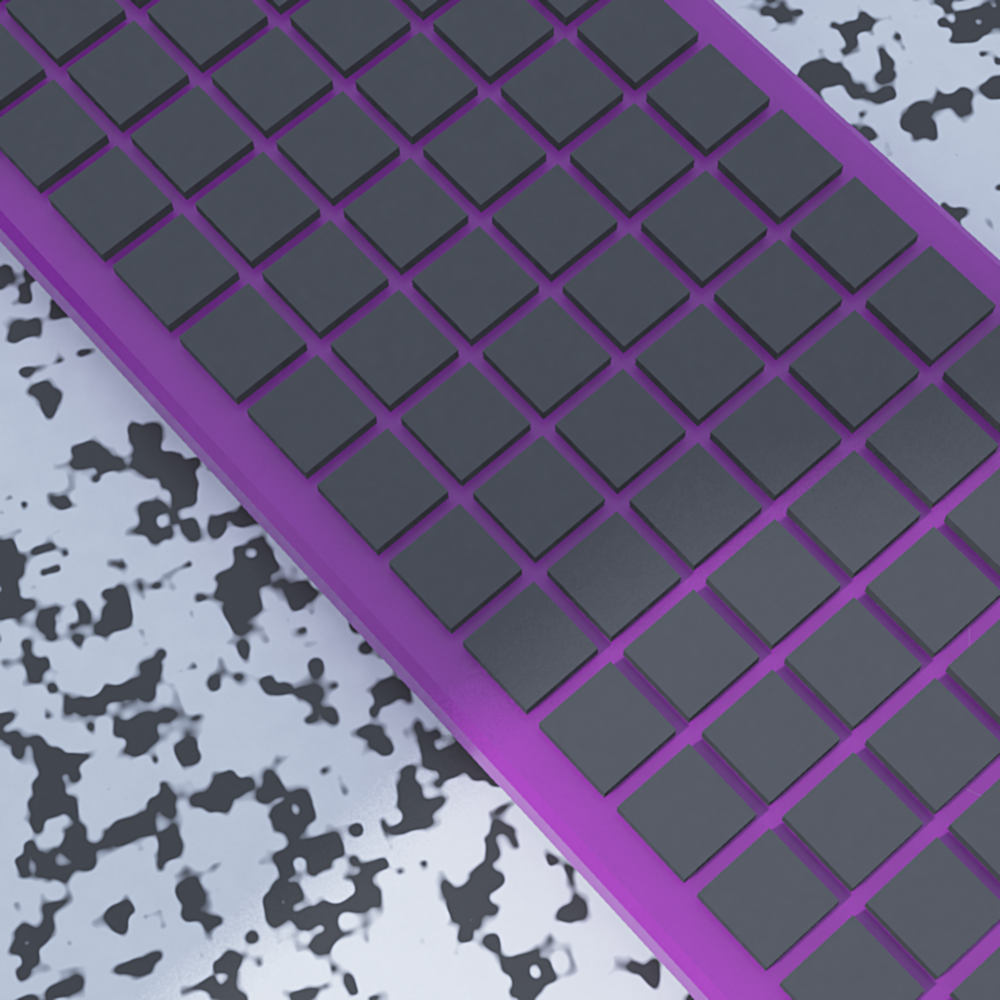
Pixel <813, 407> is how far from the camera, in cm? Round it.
Roughly 41 centimetres.

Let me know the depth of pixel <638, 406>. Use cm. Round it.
Roughly 41 centimetres.

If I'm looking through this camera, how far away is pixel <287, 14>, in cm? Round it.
Roughly 44 centimetres.

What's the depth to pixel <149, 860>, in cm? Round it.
Roughly 40 centimetres.

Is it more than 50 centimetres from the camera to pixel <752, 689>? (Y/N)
N.

